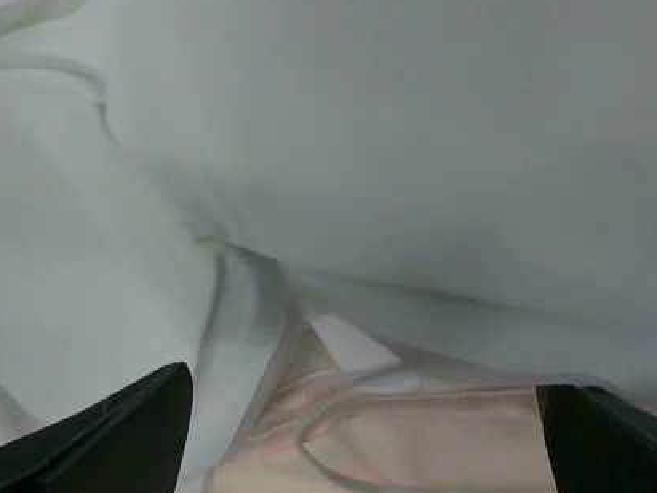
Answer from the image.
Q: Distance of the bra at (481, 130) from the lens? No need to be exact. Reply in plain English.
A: From where the picture was taken, the bra at (481, 130) is about 127 mm away.
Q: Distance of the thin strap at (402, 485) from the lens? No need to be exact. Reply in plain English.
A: From where the picture was taken, the thin strap at (402, 485) is about 201 mm away.
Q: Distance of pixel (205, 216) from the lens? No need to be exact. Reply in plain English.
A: From where the picture was taken, pixel (205, 216) is about 157 mm away.
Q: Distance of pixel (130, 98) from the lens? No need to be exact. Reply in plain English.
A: From where the picture was taken, pixel (130, 98) is about 154 mm away.
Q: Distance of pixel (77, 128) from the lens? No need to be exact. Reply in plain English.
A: From where the picture was taken, pixel (77, 128) is about 161 mm away.
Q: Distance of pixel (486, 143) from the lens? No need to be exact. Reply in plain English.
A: From where the picture was taken, pixel (486, 143) is about 127 mm away.
